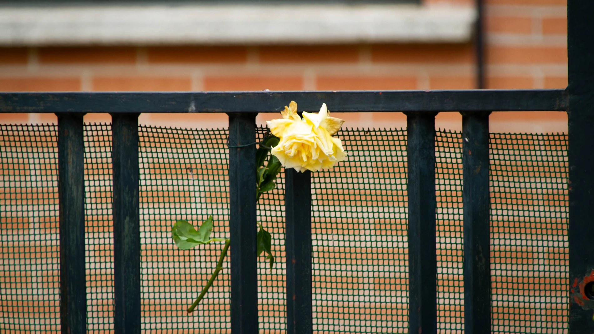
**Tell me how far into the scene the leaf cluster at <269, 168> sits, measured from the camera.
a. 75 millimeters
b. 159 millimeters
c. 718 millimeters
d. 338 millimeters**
c. 718 millimeters

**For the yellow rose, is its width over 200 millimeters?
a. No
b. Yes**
a. No

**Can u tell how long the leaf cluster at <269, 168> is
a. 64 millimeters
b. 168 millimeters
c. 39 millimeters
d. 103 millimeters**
d. 103 millimeters

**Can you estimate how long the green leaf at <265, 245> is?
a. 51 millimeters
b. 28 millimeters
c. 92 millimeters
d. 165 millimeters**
a. 51 millimeters

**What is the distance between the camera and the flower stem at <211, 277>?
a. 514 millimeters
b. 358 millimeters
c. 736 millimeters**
c. 736 millimeters

